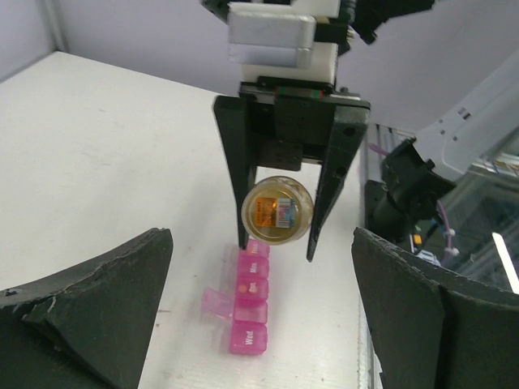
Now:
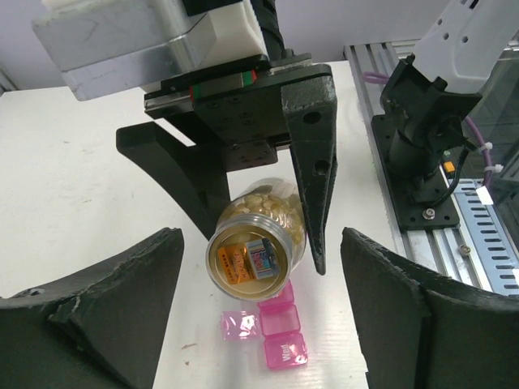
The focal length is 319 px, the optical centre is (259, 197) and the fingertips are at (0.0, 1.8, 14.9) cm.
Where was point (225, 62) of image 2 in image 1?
[305, 80]
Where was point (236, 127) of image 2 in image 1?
[291, 126]
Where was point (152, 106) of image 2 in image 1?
[245, 90]
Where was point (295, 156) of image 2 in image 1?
[326, 157]
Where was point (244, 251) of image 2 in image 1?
[274, 204]
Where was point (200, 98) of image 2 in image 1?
[282, 95]
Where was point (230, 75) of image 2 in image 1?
[306, 89]
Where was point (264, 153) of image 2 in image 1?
[295, 158]
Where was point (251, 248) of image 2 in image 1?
[281, 203]
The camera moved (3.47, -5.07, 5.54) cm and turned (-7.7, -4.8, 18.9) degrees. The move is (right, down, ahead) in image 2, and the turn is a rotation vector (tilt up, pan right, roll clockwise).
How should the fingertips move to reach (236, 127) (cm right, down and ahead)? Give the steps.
Match in image 1: (291, 126)
Lens distortion: small
With the camera's turn undone = (291, 126) rotated by (7.7, 4.8, -18.9) degrees = (286, 68)
Parallax in y = 68 - 127 = -59 px
Pixels from centre = 68 - 197 = -129 px
Depth = (focal length · move down - pixels from centre · move ahead) / parallax = (319 · (-5.07) - (-129) · 5.54) / (-59) = (-1617.33 - (-714.66)) / (-59) = -902.67 / (-59) = 15.3 cm
Right of the camera = (x - centre x) · depth / focal length = (236 - 259) · 15.3 / 319 = -1.1 cm
Down from the camera = (y - centre y) · depth / focal length = (127 - 197) · 15.3 / 319 = -3.4 cm
Offset = (right, down, depth) - fingertips = (-1.1, -3.4, 15.3) - (0.0, 1.8, 14.9) = (-1.1, -5.2, 0.4) cm
Between the fingers? no
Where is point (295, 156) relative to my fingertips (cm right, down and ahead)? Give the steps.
Match in image 1: (326, 157)
Lens distortion: small
With the camera's turn undone = (326, 157) rotated by (7.7, 4.8, -18.9) degrees = (332, 87)
Parallax in y = 87 - 156 = -69 px
Pixels from centre = 87 - 197 = -110 px
Depth = (focal length · move down - pixels from centre · move ahead) / parallax = (319 · (-5.07) - (-110) · 5.54) / (-69) = (-1617.33 - (-609.4)) / (-69) = -1007.93 / (-69) = 14.6 cm
Right of the camera = (x - centre x) · depth / focal length = (295 - 259) · 14.6 / 319 = 1.6 cm
Down from the camera = (y - centre y) · depth / focal length = (156 - 197) · 14.6 / 319 = -1.9 cm
Offset = (right, down, depth) - fingertips = (1.6, -1.9, 14.6) - (0.0, 1.8, 14.9) = (1.6, -3.7, -0.3) cm
Between the fingers? no
